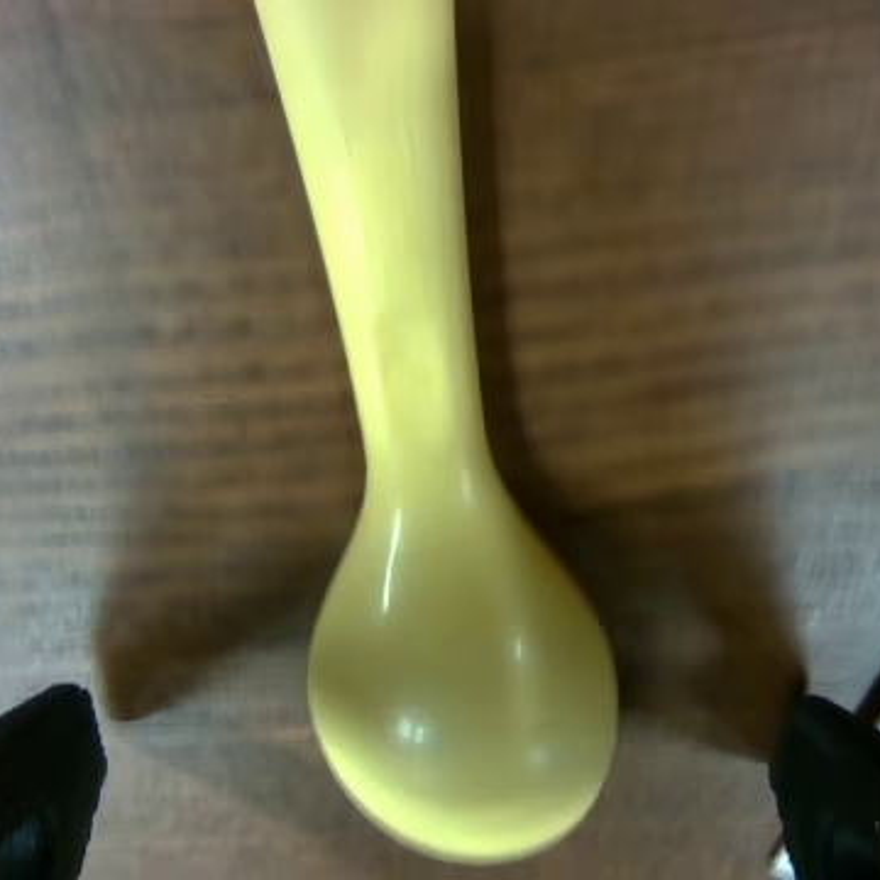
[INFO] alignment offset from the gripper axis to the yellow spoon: right by 3mm; up by 10mm
